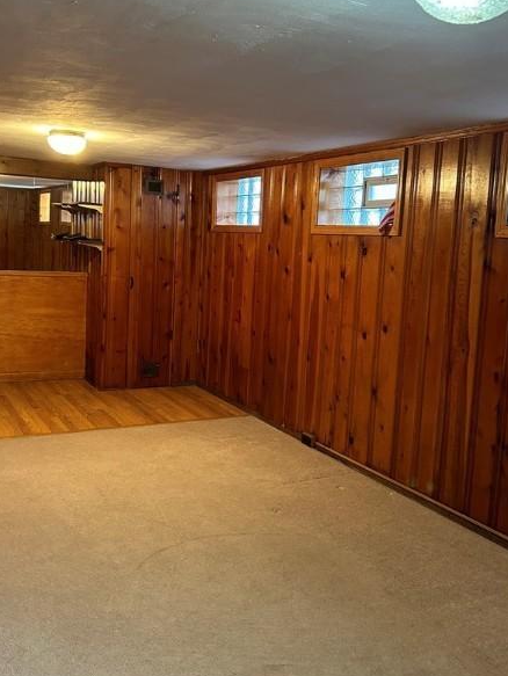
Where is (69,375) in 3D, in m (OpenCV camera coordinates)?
(-1.77, 0.35, 6.15)

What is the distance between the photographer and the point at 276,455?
4.31 meters

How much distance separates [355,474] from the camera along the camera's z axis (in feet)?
13.2

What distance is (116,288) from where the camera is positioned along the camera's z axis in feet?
18.8

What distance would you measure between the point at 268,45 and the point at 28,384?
4.59 meters

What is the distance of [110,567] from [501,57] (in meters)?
2.42

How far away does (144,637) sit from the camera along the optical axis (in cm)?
230

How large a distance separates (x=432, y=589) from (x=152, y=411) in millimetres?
2966

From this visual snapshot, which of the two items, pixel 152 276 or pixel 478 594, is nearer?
pixel 478 594

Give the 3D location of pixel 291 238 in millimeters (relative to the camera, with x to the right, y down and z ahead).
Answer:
(272, -725, 4691)

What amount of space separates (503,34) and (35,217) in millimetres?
8341

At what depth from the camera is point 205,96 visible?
108 inches

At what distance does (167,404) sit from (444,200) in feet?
9.69

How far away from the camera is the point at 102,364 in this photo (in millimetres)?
5774

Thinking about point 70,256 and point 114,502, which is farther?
point 70,256

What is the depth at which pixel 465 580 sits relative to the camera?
281cm

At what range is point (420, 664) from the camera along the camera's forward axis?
2.23 m

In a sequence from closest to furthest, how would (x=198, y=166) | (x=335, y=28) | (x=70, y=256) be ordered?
(x=335, y=28)
(x=198, y=166)
(x=70, y=256)

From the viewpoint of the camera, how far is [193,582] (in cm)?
267

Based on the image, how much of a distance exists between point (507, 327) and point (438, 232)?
2.20 ft

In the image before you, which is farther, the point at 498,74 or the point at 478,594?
the point at 478,594

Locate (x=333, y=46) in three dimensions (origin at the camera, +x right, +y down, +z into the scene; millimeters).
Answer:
(249, -914, 2017)

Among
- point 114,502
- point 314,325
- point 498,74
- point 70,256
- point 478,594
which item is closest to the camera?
point 498,74
